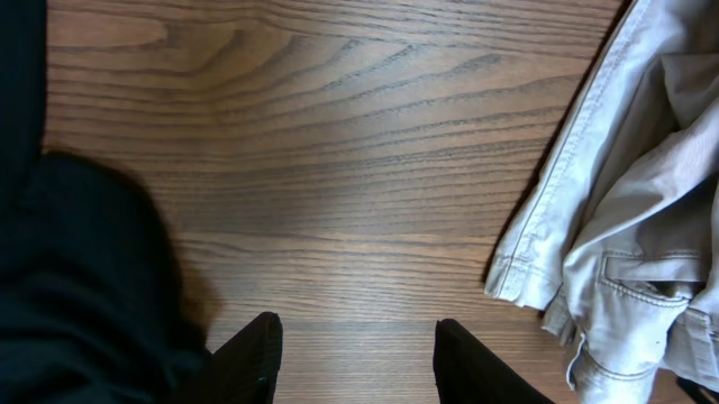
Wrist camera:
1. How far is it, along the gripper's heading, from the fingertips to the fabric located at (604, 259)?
The fabric located at (604, 259): 11.6 cm.
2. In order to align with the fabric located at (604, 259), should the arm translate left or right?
Easy: right.
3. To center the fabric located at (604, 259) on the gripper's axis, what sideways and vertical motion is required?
Move the gripper 15.2 cm right and 5.8 cm down.
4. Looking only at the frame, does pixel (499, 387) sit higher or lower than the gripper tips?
In the frame, pixel (499, 387) appears lower than the gripper tips.
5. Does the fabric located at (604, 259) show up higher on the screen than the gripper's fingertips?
Yes.
